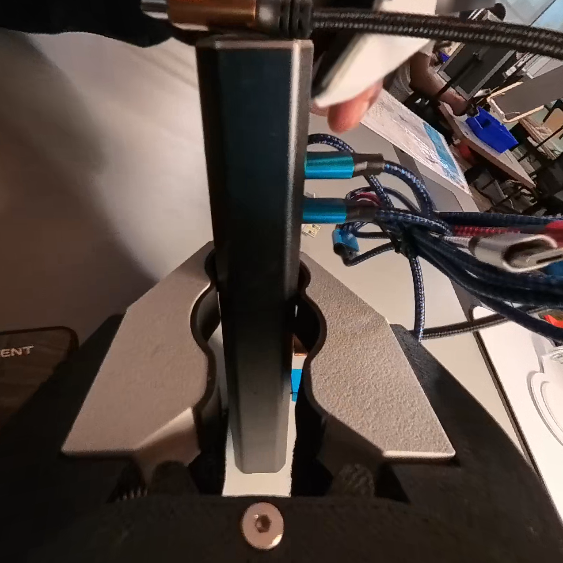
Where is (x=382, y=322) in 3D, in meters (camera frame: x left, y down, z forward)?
(-0.027, 0.011, 0.098)

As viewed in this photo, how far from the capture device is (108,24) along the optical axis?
22.5 centimetres

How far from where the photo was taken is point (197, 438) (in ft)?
0.230

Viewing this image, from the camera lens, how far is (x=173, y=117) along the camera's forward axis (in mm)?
308

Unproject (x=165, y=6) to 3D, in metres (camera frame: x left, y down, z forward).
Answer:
(0.026, -0.061, 0.078)

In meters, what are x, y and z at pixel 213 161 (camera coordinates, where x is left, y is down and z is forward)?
(0.016, -0.028, 0.082)

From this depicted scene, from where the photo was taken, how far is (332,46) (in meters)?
0.090

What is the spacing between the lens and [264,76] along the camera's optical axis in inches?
2.80

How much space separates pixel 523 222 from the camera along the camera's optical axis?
98 mm

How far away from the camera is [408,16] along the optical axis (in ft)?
0.272

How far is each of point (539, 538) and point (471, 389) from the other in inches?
12.11

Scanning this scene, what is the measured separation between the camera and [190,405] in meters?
0.071

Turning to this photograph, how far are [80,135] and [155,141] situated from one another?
2.25 inches

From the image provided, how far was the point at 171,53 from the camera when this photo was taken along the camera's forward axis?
0.367 metres

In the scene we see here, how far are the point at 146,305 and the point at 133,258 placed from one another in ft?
0.409
